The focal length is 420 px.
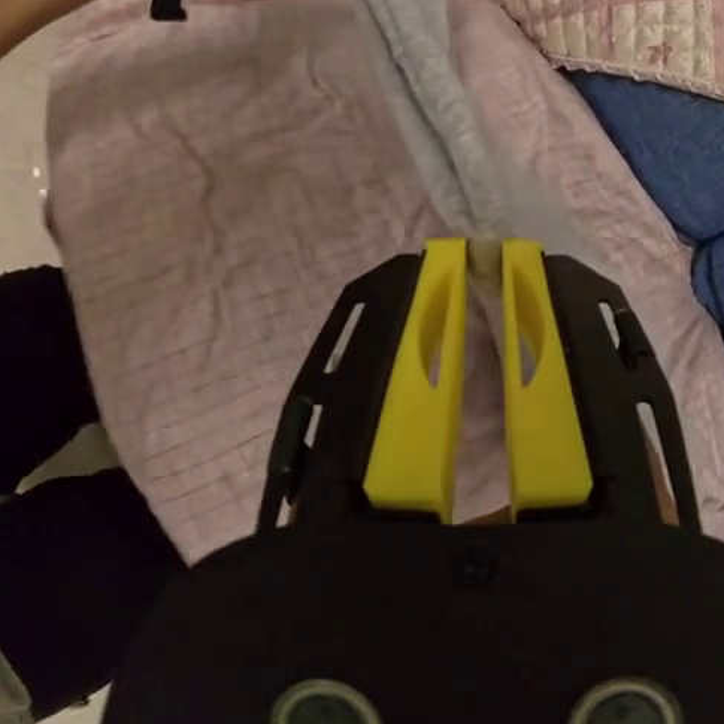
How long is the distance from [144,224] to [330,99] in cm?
34.2

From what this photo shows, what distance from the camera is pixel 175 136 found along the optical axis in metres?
0.544

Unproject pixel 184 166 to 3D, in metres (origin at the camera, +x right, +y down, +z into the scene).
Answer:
(-0.264, -0.249, 0.536)

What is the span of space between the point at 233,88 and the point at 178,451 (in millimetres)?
521

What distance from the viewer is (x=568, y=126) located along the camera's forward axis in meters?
0.637

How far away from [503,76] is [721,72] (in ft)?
1.374

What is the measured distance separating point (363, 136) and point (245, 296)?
0.979 feet

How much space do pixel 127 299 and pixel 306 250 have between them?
0.237 m

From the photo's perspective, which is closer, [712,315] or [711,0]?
[711,0]

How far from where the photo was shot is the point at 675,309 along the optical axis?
0.605 metres

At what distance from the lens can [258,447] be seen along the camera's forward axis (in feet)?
1.589

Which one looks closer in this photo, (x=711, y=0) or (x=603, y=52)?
(x=711, y=0)

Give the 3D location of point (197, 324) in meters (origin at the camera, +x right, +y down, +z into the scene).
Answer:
(-0.199, -0.036, 0.503)

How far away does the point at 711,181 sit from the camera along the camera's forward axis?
0.510m

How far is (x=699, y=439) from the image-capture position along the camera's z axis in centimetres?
55.4

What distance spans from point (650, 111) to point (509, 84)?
0.283 metres

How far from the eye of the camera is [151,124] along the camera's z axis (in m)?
0.543

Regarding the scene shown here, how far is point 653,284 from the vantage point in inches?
23.84

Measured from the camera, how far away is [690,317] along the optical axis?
1.992ft

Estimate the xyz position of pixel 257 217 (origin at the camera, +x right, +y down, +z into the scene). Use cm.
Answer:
(-14.4, -17.9, 53.1)
